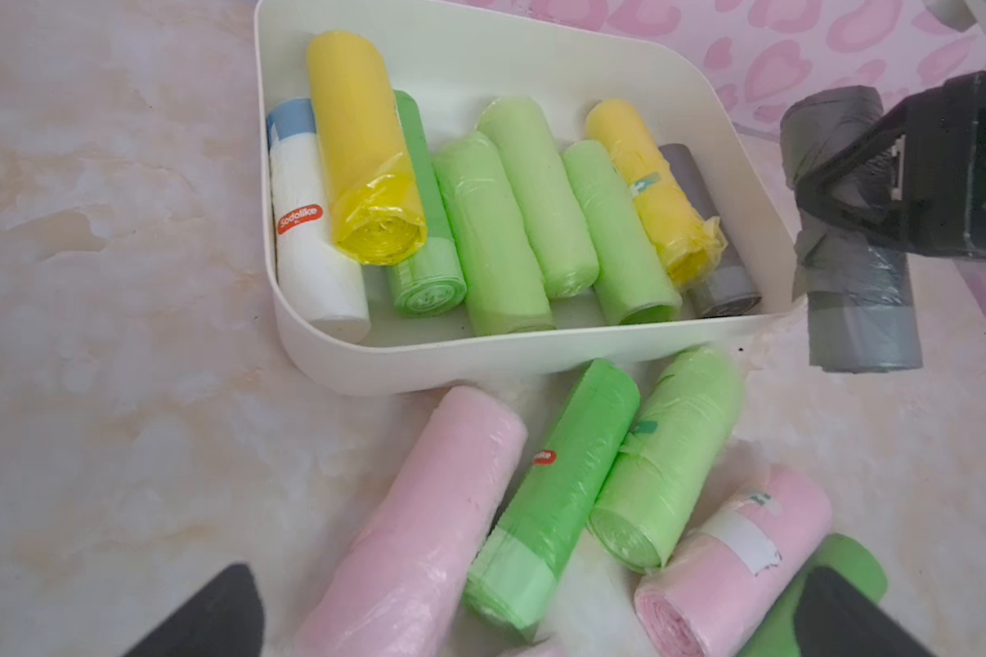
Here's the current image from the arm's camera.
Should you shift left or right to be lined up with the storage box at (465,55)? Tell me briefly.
Left, no doubt.

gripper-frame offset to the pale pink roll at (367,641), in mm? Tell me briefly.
It's 64mm to the left, 131mm down and 73mm forward.

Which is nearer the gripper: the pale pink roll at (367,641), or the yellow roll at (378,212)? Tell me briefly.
The pale pink roll is the closer one.

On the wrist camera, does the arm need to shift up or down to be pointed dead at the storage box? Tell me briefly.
Go up.

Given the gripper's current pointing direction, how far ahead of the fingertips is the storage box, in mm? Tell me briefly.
The storage box is 394mm ahead.

